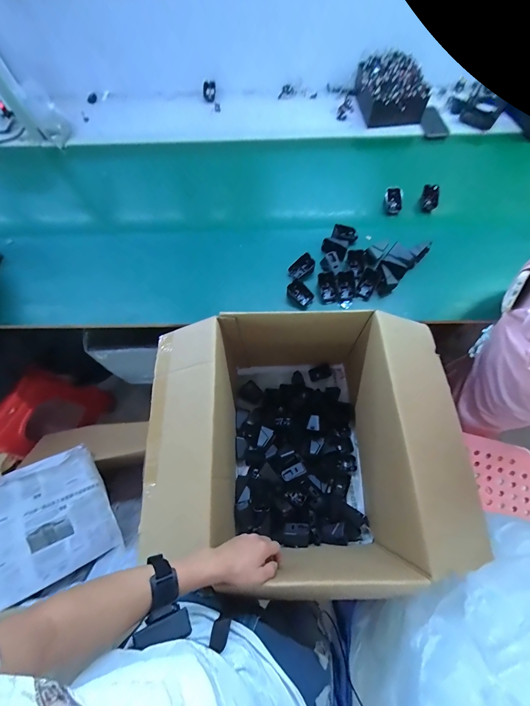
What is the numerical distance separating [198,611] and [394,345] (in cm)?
59.3

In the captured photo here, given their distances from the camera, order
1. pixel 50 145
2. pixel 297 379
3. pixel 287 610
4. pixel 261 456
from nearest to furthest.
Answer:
pixel 287 610 → pixel 261 456 → pixel 297 379 → pixel 50 145

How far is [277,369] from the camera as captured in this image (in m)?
0.957

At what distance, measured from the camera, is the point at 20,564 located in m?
0.870

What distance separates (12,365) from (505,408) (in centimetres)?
135.9

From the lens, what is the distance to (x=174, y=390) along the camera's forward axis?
2.182 feet

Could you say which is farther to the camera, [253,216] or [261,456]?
[253,216]

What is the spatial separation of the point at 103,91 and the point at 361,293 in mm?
1238

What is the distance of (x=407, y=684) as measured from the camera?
474 mm

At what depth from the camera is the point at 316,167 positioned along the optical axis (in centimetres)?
118.3

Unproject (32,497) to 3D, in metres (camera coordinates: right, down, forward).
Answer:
(-0.728, 0.452, 0.940)

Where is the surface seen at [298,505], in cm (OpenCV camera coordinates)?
(8.5, 39.3, 77.0)

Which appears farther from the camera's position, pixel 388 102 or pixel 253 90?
pixel 253 90

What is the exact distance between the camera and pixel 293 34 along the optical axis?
3.491 ft

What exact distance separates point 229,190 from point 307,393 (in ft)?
2.919

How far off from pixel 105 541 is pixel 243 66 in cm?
167.5

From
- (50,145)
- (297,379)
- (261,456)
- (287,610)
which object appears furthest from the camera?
(50,145)

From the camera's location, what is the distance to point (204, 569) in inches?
17.47

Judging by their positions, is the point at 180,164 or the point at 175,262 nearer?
the point at 180,164

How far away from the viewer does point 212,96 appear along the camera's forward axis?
1076 mm

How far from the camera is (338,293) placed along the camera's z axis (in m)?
0.768

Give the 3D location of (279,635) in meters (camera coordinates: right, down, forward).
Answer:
(0.025, 0.484, 0.513)

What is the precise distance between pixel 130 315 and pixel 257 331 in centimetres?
73.3
